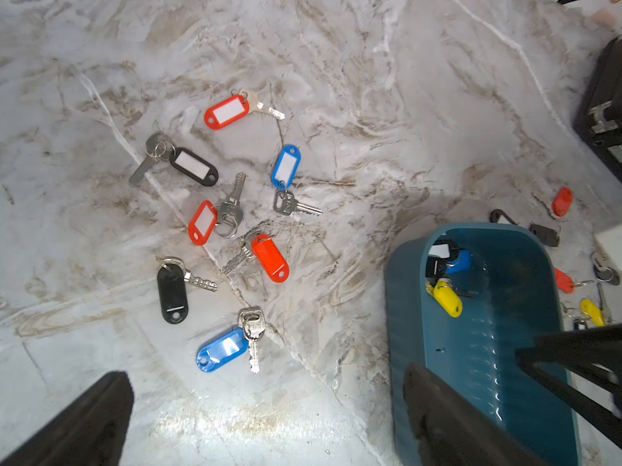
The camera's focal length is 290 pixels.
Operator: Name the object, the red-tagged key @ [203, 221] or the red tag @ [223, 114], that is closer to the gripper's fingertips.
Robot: the red-tagged key
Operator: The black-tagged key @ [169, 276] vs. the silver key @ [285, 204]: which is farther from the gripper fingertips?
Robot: the silver key
